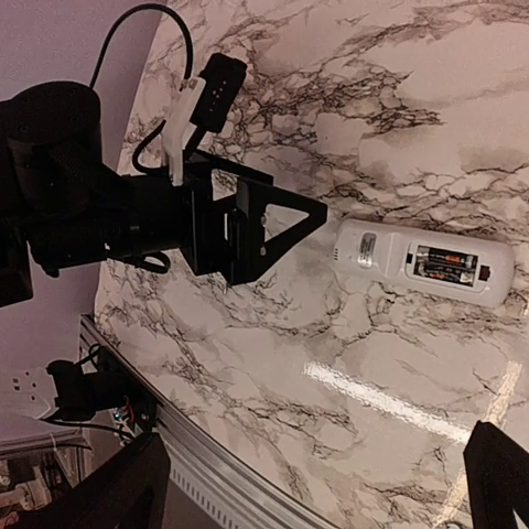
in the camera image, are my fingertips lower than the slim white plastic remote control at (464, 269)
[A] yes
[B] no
[A]

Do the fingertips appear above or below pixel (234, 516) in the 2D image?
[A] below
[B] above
[B]

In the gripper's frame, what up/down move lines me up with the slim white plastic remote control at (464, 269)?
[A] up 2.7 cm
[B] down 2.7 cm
[B]

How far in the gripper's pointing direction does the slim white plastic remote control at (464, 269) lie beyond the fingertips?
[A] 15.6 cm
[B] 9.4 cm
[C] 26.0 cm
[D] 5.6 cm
[A]

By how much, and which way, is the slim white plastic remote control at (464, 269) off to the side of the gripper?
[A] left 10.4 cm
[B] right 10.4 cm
[B]

